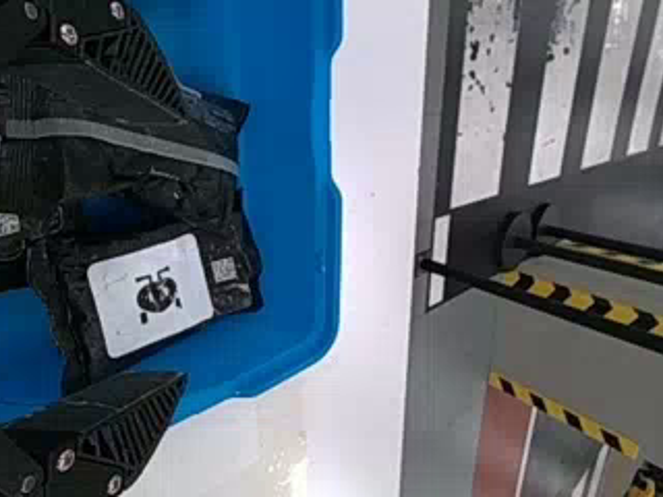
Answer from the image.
<question>Distance of the surface at column 365, row 251 from the lens?
Options: 256 mm | 430 mm | 722 mm | 1213 mm</question>
<answer>430 mm</answer>
<question>Distance of the surface at column 222, row 181 from the lens?
Options: 138 mm | 38 mm | 72 mm | 263 mm</question>
<answer>263 mm</answer>
<question>Distance of the surface at column 473, row 249 from the lens?
Options: 1055 mm | 2129 mm</question>
<answer>2129 mm</answer>
<question>Distance of the surface at column 568, row 437 from the lens?
Options: 4390 mm | 2160 mm | 1063 mm</question>
<answer>4390 mm</answer>
<question>Distance of the surface at column 224, row 342 from the lens?
Options: 575 mm | 303 mm</question>
<answer>303 mm</answer>
<question>Distance of the surface at column 48, row 106 from the lens?
Options: 563 mm | 329 mm | 192 mm</question>
<answer>192 mm</answer>
<question>What's the distance to the surface at column 635, row 131 from the camera position?
Options: 3378 mm | 5844 mm</question>
<answer>3378 mm</answer>
<question>dist the surface at column 222, row 181 to the surface at column 224, row 342?
Options: 67 mm | 110 mm</question>
<answer>110 mm</answer>
